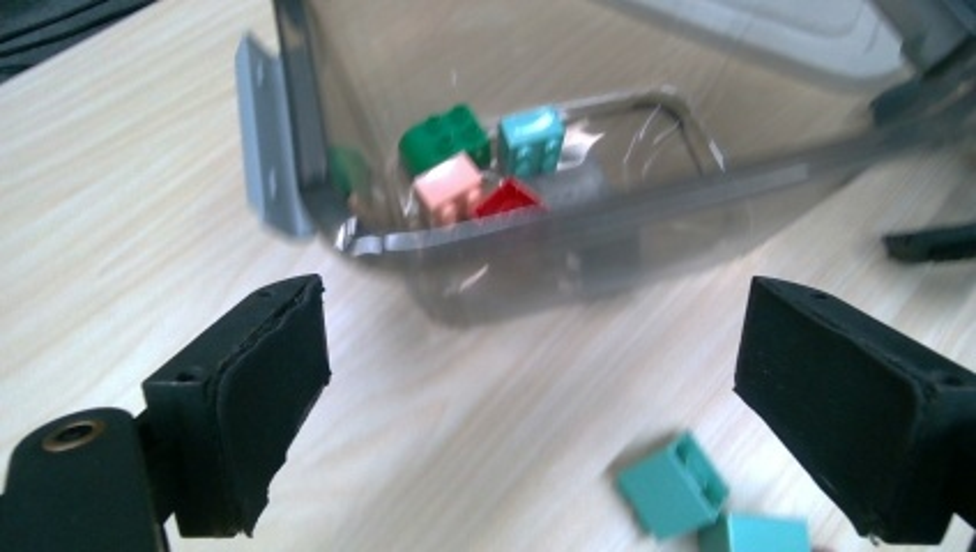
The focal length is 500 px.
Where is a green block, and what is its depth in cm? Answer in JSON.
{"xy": [450, 134], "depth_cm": 28.0}
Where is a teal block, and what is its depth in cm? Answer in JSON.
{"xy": [673, 488], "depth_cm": 20.7}
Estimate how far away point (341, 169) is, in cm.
16.1
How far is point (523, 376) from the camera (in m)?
0.25
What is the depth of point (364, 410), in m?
0.25
